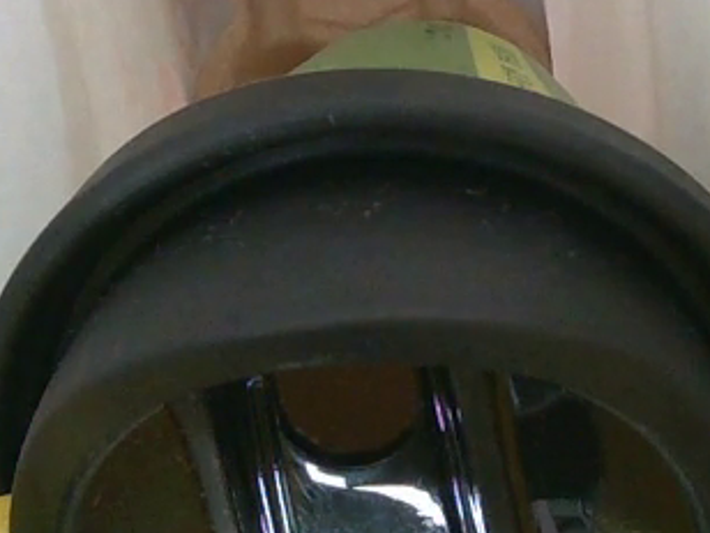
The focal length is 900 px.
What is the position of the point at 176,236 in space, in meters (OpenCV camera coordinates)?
(-0.016, -0.003, 0.083)

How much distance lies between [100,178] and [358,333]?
32 millimetres

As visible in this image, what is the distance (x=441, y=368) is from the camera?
7.4 cm

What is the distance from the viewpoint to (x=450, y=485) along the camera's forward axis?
0.081m

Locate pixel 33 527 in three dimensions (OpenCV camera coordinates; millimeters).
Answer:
(-27, 22, 80)

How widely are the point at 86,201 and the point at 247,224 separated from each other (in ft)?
0.053

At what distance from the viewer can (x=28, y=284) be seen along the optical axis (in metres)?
0.087

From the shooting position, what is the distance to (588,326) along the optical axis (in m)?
0.068

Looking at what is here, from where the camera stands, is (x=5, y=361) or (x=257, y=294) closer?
(x=257, y=294)

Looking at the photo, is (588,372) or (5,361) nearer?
(588,372)

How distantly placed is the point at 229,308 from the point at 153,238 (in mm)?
19

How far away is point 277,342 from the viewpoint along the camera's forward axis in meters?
0.067

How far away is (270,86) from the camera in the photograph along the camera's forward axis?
83mm

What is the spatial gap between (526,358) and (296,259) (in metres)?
0.020

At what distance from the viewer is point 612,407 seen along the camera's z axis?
0.227 ft

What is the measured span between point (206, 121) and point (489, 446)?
3.8 centimetres

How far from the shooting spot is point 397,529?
8.4 centimetres

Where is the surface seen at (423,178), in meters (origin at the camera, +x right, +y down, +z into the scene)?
(0.006, -0.008, 0.080)

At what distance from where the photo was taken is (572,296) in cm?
7.1

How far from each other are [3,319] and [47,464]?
0.020 meters
